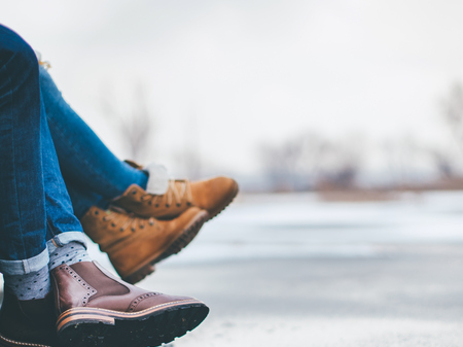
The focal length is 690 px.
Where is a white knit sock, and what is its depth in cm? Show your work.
Location: (29, 284)
Edge pixels: (5, 287), (49, 282)
Size in pixels = √((49 - 5)² + (287 - 282)²) = 44 px
Actual size ≈ 5.9 cm
Depth = focal length · actual size / size in pixels = 690 · 5.9 / 44 = 92.5 cm
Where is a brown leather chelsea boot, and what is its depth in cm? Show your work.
Location: (116, 309)
Edge pixels: (52, 295), (199, 323)
Size in pixels = √((199 - 52)² + (323 - 295)²) = 150 px
Actual size ≈ 19.7 cm
Depth = focal length · actual size / size in pixels = 690 · 19.7 / 150 = 90.6 cm
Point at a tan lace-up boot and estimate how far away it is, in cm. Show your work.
Location: (178, 197)
Edge pixels: (112, 202), (238, 192)
Size in pixels = √((238 - 112)² + (202 - 192)²) = 126 px
Actual size ≈ 22.0 cm
Depth = focal length · actual size / size in pixels = 690 · 22.0 / 126 = 120.5 cm
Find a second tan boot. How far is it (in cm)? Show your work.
Location: (140, 238)
Edge pixels: (93, 240), (197, 234)
Size in pixels = √((197 - 93)² + (240 - 234)²) = 104 px
Actual size ≈ 17.7 cm
Depth = focal length · actual size / size in pixels = 690 · 17.7 / 104 = 117.4 cm
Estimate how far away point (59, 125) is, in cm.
104.5
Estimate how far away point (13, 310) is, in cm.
91.5
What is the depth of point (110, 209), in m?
1.158
